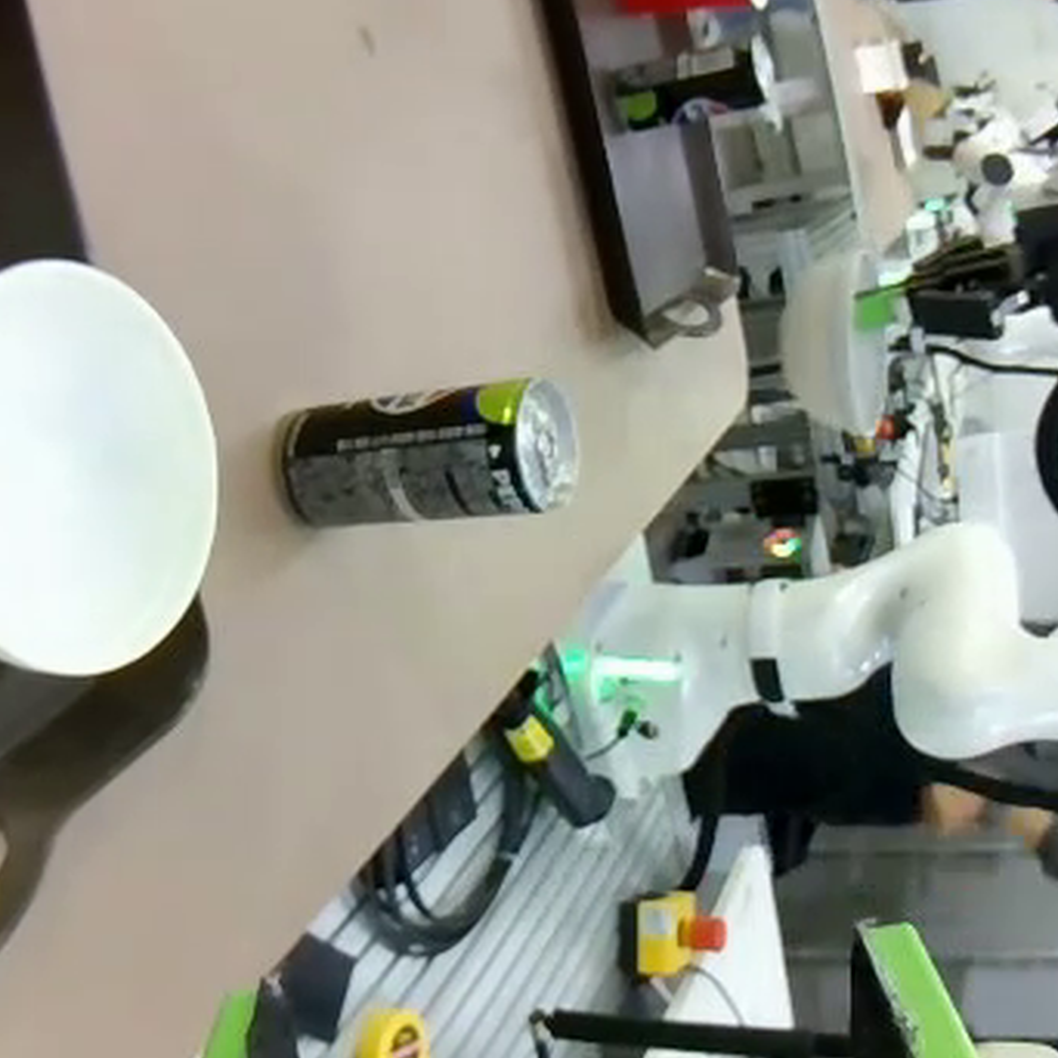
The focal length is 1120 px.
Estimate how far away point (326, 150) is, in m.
0.488
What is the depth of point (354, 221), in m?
0.509
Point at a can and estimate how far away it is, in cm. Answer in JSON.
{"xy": [431, 456], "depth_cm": 41.3}
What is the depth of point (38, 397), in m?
0.302
